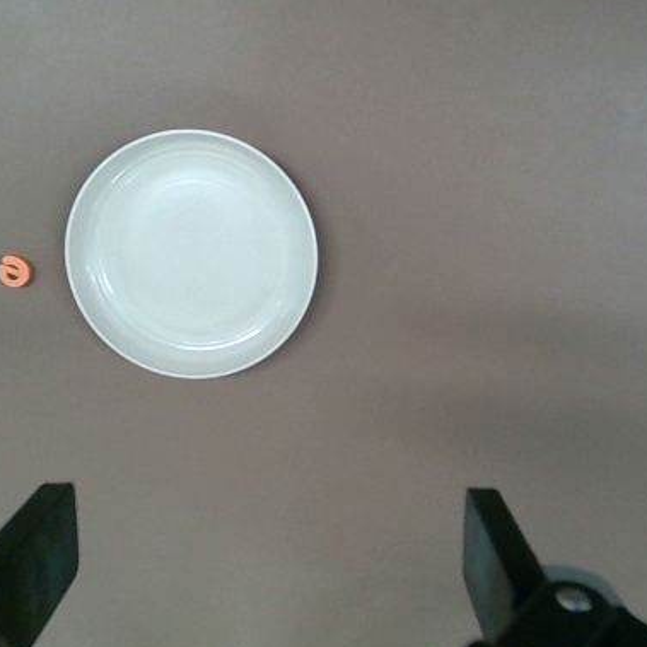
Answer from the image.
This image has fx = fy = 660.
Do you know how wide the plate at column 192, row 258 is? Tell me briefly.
About 19.7cm, judging by the image.
